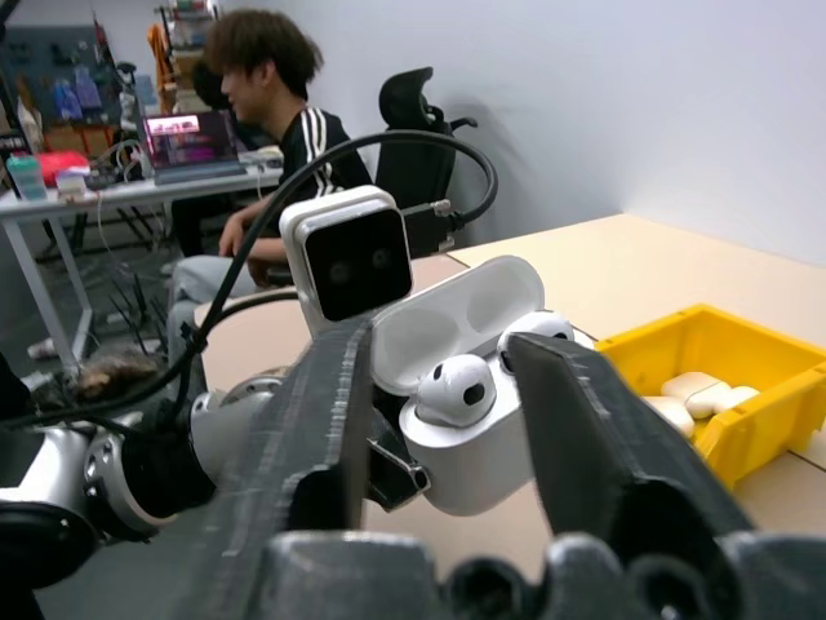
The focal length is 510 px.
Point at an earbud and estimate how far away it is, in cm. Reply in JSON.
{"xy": [457, 393], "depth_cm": 16.4}
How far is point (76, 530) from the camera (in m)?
0.260
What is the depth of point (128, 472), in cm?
27.0
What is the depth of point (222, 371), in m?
0.532
